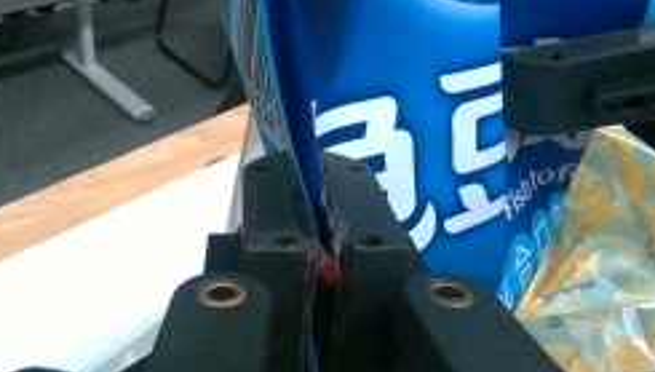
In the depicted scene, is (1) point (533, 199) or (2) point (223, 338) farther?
(1) point (533, 199)

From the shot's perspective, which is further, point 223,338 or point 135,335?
point 135,335

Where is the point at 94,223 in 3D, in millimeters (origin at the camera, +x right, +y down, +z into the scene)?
(-189, 30, 451)

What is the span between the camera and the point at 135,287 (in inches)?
16.03

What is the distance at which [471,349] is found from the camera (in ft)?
0.22

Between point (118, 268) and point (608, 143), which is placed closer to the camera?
point (118, 268)

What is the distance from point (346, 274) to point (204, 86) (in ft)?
6.20

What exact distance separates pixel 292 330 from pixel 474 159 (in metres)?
0.09

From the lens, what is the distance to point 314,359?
8.9 centimetres

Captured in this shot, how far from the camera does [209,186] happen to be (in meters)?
0.51

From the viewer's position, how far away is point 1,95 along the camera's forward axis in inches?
65.94

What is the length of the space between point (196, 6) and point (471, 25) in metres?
2.43

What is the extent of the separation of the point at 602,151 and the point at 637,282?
0.329ft

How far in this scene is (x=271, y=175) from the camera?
10.4 centimetres

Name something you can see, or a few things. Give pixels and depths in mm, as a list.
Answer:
- foil [372,62]: 128 mm

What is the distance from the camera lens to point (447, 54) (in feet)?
0.45

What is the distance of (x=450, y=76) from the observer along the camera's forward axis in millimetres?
139

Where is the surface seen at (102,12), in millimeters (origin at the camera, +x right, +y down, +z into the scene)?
(-908, -704, 2246)
